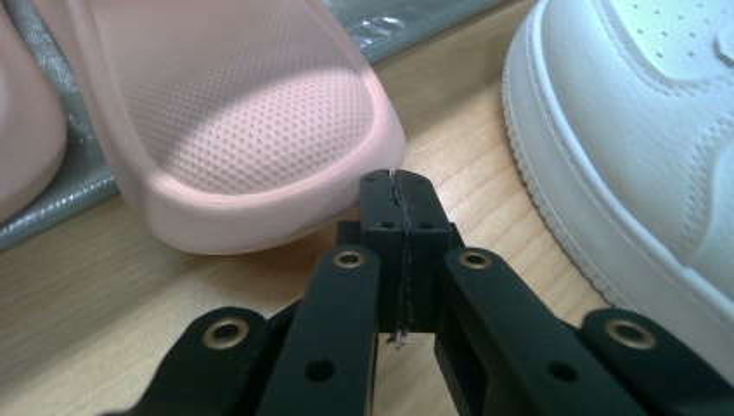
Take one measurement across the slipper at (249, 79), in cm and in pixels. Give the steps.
True size ≈ 8.0 cm
Endpoints: (102, 148), (346, 35)
Apparent size = sqrt((346 - 102)^2 + (148 - 35)^2) = 269 px
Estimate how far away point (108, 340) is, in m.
0.111
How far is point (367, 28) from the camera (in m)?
0.190
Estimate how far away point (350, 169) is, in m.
0.096
